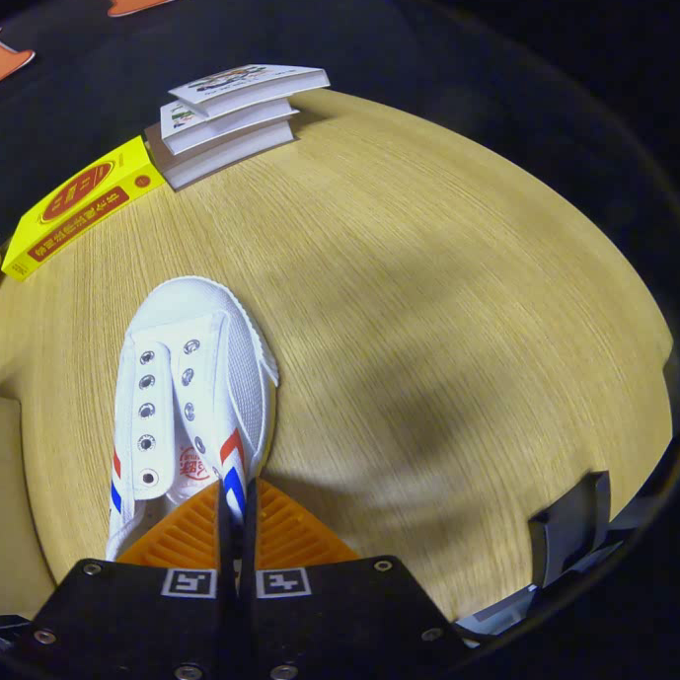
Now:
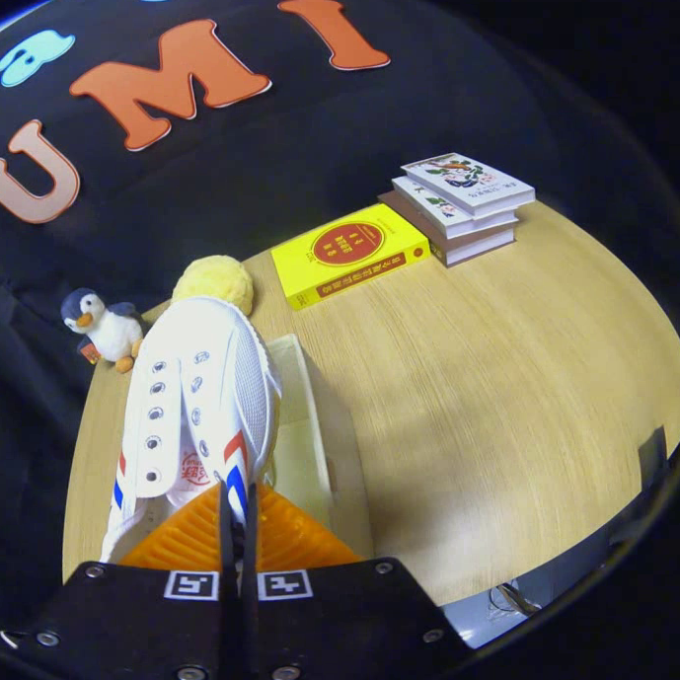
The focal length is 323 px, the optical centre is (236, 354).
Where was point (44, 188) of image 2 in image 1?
out of view
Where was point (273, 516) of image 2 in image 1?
on the gripper
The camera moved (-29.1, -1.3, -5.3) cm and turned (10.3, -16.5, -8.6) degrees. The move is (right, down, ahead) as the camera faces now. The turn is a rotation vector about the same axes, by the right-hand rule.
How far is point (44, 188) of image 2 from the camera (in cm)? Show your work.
Same point in image 1: out of view, so can't triangulate
Estimated depth ≈ 58.5 cm
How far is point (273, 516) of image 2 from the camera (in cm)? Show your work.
Same point in image 1: it moves with the camera, so can't triangulate
Estimated depth ≈ 10.8 cm
